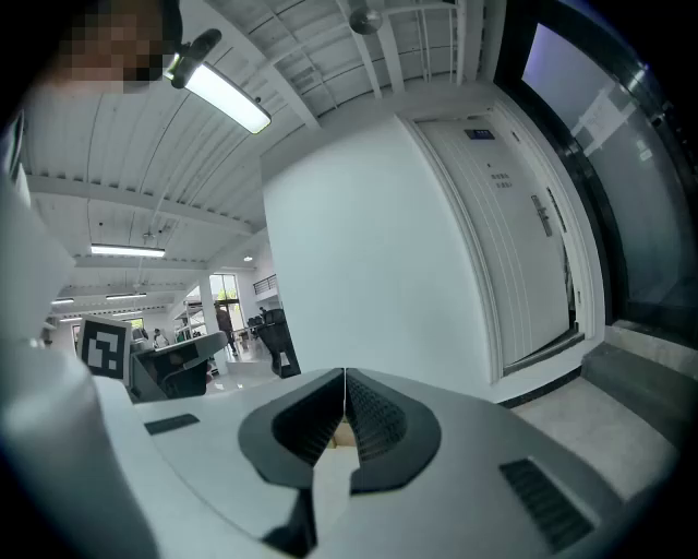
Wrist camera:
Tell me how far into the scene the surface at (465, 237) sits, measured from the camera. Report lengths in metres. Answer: 0.900 metres
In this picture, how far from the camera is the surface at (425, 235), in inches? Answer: 39.6 inches
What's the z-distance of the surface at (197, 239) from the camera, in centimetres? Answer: 248.3 centimetres
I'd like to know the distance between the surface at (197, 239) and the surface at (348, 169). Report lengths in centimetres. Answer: 320.9 centimetres
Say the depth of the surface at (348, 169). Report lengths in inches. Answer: 45.9 inches
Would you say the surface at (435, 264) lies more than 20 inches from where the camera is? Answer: yes
